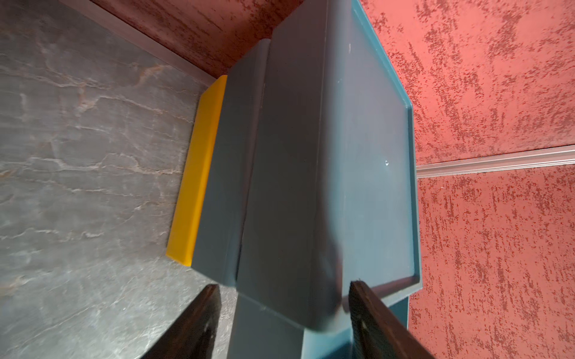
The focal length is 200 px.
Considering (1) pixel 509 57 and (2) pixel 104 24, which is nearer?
(2) pixel 104 24

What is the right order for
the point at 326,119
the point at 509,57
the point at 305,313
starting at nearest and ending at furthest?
the point at 305,313 → the point at 326,119 → the point at 509,57

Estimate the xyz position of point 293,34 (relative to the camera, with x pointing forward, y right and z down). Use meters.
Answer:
(0.156, 0.006, -0.105)

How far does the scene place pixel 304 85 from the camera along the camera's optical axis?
0.13 m

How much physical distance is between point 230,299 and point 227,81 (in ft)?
0.92

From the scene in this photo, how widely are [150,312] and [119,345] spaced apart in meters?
0.03

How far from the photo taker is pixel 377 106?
171 mm

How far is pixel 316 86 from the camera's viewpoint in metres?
0.12

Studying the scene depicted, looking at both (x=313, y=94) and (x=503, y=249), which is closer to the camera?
(x=313, y=94)

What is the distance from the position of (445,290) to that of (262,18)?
0.76m

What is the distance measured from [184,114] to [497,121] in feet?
1.83

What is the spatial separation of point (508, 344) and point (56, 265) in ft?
2.78

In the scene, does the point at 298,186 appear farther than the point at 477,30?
No

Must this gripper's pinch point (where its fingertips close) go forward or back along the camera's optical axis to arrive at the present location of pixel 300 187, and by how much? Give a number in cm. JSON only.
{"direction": "forward", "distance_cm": 1.8}

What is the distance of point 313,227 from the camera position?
0.332ft

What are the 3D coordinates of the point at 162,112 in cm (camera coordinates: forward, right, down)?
(25.6, -15.5, -7.8)

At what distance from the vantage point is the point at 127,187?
0.22 metres

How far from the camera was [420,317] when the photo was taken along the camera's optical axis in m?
0.60

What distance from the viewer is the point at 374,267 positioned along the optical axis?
14.0 cm

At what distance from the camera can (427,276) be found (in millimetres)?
608

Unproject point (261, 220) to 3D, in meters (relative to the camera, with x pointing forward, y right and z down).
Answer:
(0.131, -0.015, 0.026)

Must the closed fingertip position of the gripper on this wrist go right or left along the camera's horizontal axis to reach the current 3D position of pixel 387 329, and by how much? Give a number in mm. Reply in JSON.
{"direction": "right", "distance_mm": 33}

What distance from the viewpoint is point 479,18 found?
0.21 m

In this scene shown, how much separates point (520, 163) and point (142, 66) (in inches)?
32.44

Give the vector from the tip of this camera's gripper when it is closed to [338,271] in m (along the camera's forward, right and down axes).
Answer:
(0.003, 0.026, -0.008)

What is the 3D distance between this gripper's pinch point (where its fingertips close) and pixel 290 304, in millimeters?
10

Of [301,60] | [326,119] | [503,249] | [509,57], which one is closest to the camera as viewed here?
[326,119]
